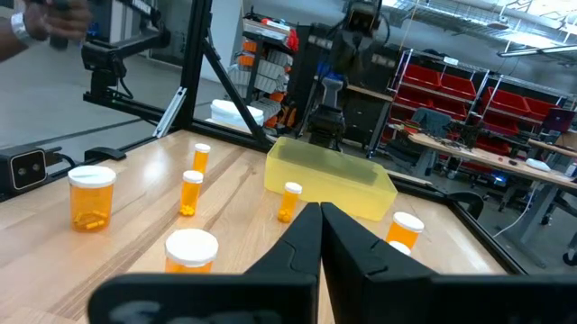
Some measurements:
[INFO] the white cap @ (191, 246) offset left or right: 98 millimetres left
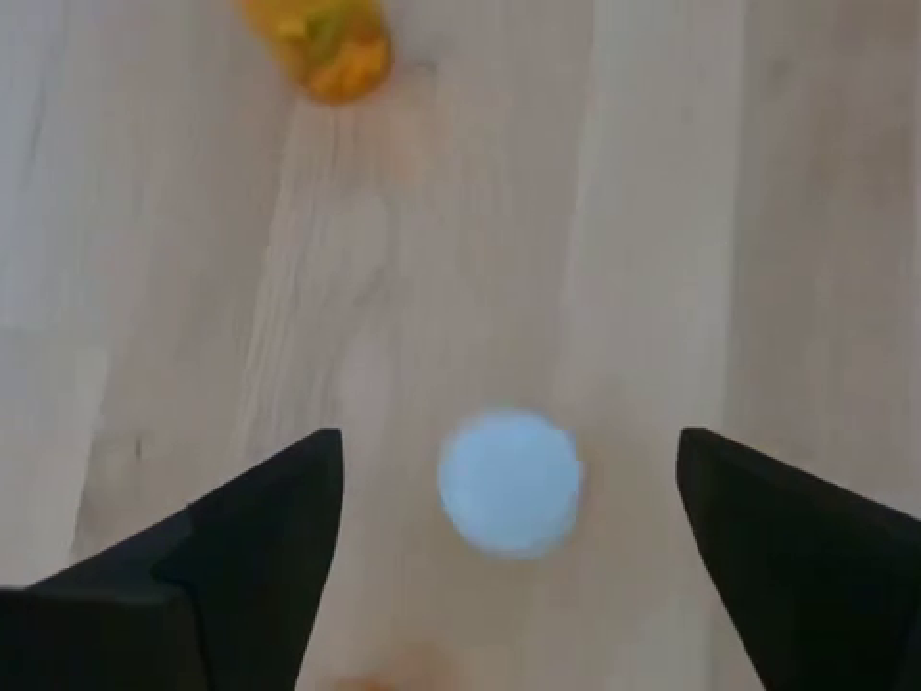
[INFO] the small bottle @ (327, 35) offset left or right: 48 millimetres left
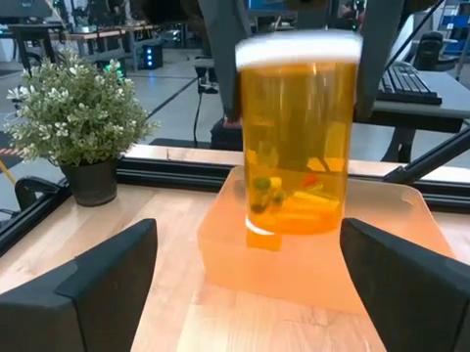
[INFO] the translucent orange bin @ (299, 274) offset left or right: 64 millimetres right
